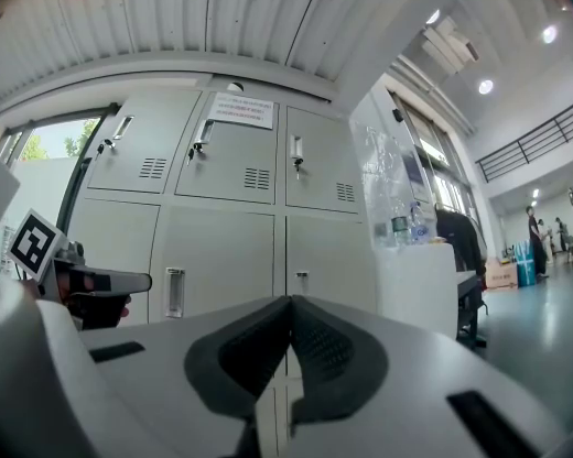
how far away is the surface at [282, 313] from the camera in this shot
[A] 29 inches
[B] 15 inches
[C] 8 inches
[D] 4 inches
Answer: [D]
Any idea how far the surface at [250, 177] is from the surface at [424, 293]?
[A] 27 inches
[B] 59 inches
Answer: [A]
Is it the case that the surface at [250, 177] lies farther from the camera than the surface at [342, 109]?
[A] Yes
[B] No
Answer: [B]
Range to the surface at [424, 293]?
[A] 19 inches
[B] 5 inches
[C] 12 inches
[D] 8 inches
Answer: [A]
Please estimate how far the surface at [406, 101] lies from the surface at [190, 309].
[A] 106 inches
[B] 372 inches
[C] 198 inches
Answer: [C]
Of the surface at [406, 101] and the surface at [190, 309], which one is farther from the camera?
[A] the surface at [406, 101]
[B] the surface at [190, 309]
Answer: [A]
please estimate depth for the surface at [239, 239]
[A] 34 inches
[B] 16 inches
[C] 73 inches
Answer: [B]
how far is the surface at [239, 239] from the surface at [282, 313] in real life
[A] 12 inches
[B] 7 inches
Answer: [A]
